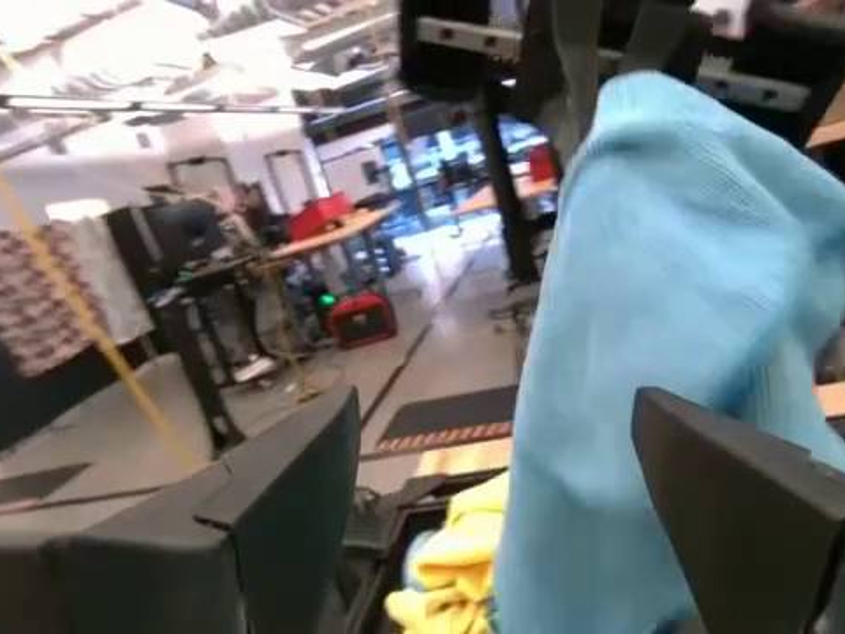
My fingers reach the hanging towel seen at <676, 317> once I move 1.7 inches right, 0.5 inches up and 1.1 inches forward.
